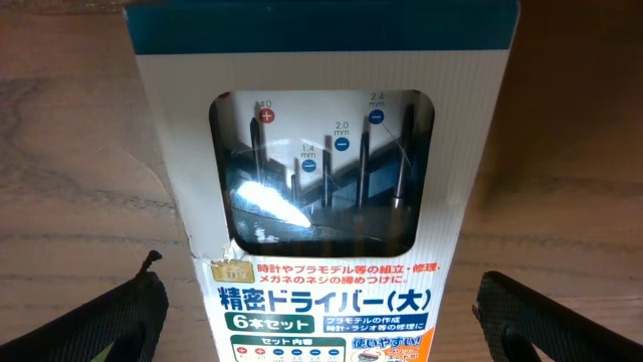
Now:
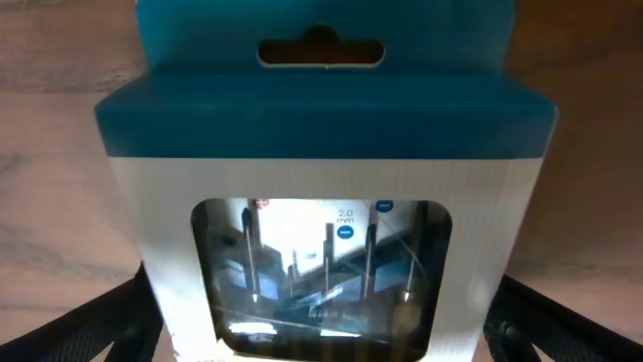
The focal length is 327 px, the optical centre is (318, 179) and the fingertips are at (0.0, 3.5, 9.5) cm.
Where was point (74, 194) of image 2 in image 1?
[91, 117]
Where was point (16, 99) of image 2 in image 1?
[40, 22]
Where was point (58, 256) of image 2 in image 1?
[77, 184]
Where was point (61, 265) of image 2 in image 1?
[80, 192]
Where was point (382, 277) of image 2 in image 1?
[375, 182]
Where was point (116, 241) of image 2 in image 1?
[131, 166]
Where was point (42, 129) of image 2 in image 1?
[62, 52]
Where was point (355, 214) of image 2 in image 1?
[350, 126]
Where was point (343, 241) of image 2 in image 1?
[340, 153]
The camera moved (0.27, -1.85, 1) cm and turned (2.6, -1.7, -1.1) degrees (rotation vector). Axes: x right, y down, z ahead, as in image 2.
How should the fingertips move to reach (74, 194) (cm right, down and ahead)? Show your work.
In image 1: (91, 117)
Lens distortion: small
With the camera's turn undone = (91, 117) rotated by (-2.6, 1.7, 1.1) degrees = (108, 129)
Disparity in y = 129 − 194 = -65 px
Pixels from centre = 129 − 179 = -50 px
Depth = (focal length × move down − pixels from centre × move ahead) ÷ disparity = (327 × (-1.85) − (-50) × 1) ÷ (-65) = (-604.95 − (-50)) ÷ (-65) = -554.95 ÷ (-65) = 8.5 cm
Right of the camera = (x − centre x) × depth ÷ focal length = (74 − 318) × 8.5 ÷ 327 = -6.3 cm
Down from the camera = (y − centre y) × depth ÷ focal length = (194 − 179) × 8.5 ÷ 327 = 0.4 cm
From the fingertips = (right, down, depth) − fingertips = (-6.3, 0.4, 8.5) − (0.0, 3.5, 9.5) = (-6.3, -3.1, -1.0) cm
Between the fingers? no
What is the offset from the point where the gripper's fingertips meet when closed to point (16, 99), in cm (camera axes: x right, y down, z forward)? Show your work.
In image 1: (40, 22)
Lens distortion: small
With the camera's turn undone = (40, 22) rotated by (-2.6, 1.7, 1.1) degrees = (64, 38)
Disparity in y = 38 − 99 = -61 px
Pixels from centre = 38 − 179 = -141 px
Depth = (focal length × move down − pixels from centre × move ahead) ÷ disparity = (327 × (-1.85) − (-141) × 1) ÷ (-61) = (-604.95 − (-141)) ÷ (-61) = -463.95 ÷ (-61) = 7.6 cm
Right of the camera = (x − centre x) × depth ÷ focal length = (16 − 318) × 7.6 ÷ 327 = -7.0 cm
Down from the camera = (y − centre y) × depth ÷ focal length = (99 − 179) × 7.6 ÷ 327 = -1.9 cm
From the fingertips = (right, down, depth) − fingertips = (-7.0, -1.9, 7.6) − (0.0, 3.5, 9.5) = (-7.0, -5.4, -1.9) cm
Between the fingers? no
